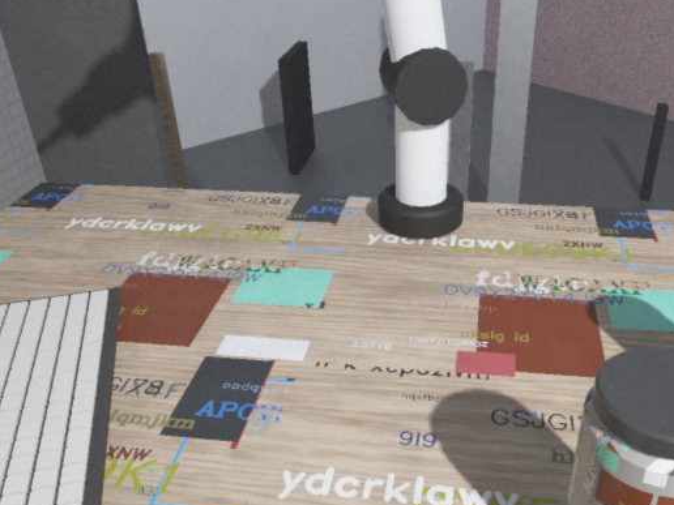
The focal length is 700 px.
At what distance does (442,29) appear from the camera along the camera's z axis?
0.740 m

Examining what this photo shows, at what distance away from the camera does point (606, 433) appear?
0.341m

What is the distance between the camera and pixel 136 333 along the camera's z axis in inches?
26.99

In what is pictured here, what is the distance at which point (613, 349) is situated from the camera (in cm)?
61.8

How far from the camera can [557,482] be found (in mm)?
487

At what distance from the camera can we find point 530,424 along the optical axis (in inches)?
21.27

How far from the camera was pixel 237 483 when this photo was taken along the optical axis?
50.8cm

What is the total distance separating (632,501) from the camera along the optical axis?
33.7 cm

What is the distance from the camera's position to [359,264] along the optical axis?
2.554 feet
